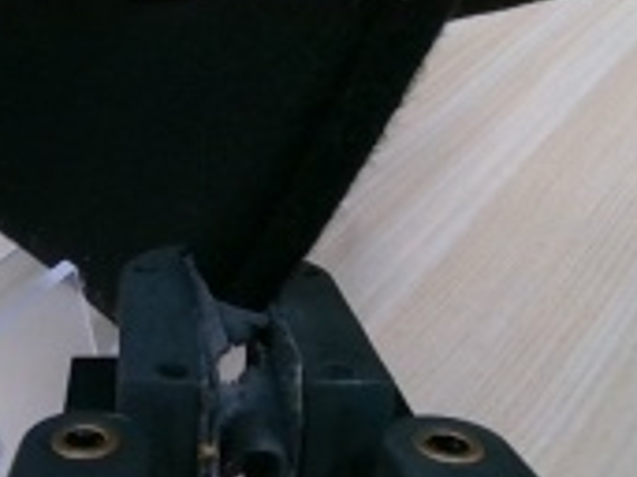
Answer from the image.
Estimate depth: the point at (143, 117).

13.2 cm

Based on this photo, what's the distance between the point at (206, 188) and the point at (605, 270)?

18.7 cm

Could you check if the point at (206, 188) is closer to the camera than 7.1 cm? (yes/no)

no

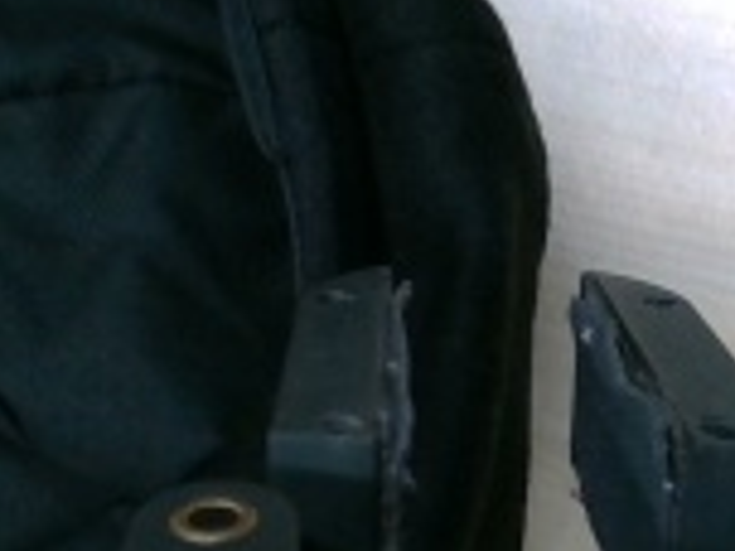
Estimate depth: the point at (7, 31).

16.3 cm

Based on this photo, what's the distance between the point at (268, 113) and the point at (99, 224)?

3.6 cm

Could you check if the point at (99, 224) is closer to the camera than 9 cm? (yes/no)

no

